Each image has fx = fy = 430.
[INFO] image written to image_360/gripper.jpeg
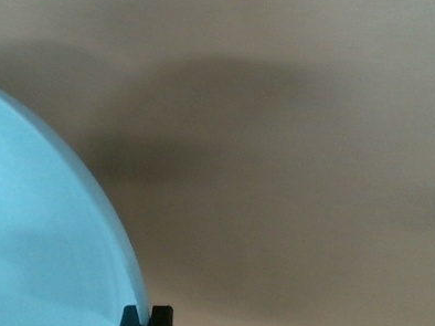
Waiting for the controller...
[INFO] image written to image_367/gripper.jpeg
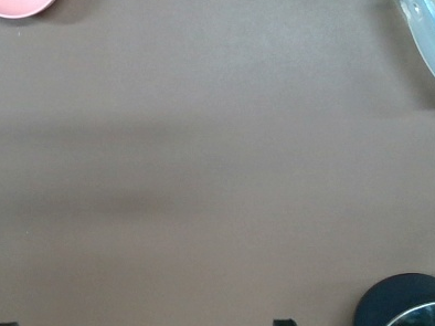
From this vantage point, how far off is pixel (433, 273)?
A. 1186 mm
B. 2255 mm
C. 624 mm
C. 624 mm
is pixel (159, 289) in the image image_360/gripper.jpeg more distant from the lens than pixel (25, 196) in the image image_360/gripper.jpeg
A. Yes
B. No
A. Yes
